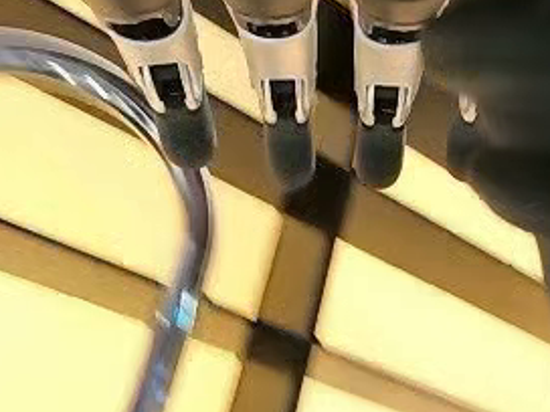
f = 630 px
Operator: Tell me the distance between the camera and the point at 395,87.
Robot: 17.2 cm
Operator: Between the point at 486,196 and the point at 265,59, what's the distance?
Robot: 10.9 cm
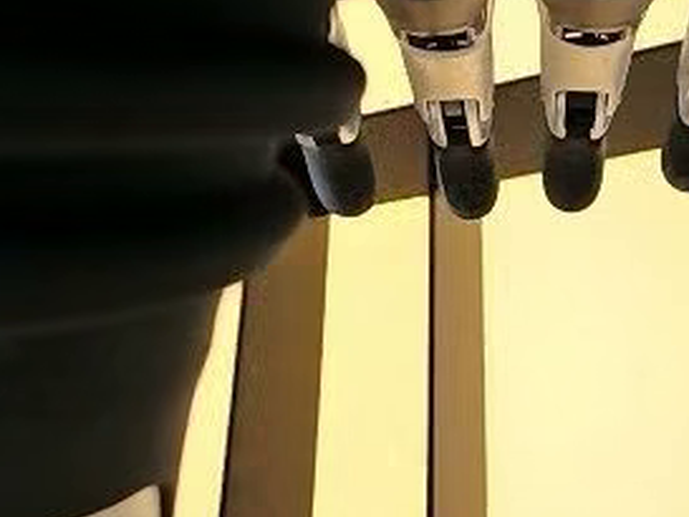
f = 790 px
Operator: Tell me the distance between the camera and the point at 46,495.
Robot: 6.4 cm
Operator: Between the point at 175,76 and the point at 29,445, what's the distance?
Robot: 2.8 cm
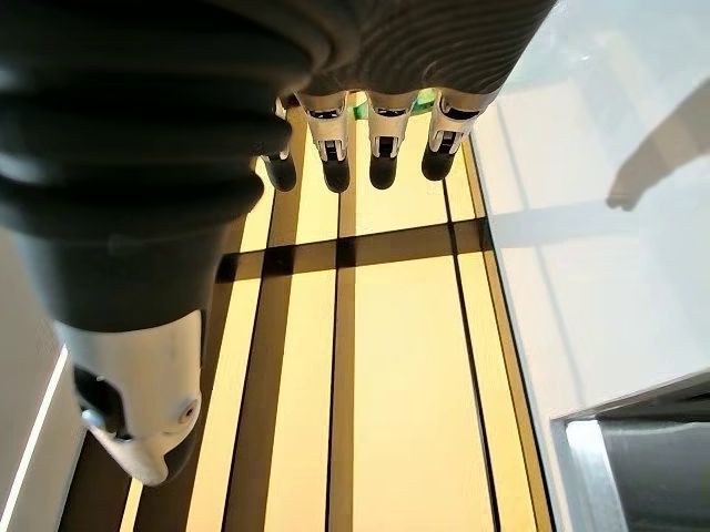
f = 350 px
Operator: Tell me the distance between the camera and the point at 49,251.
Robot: 5.0 cm
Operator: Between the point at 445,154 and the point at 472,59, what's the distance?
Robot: 6.6 cm
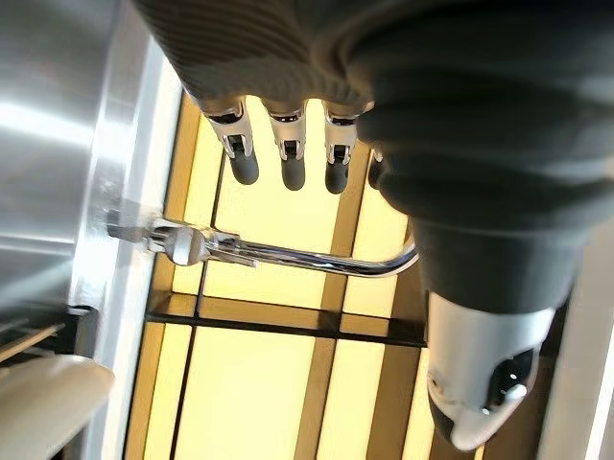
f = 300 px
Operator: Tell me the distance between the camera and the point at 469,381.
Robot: 8.3 cm
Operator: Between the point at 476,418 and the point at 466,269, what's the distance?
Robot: 4.7 cm
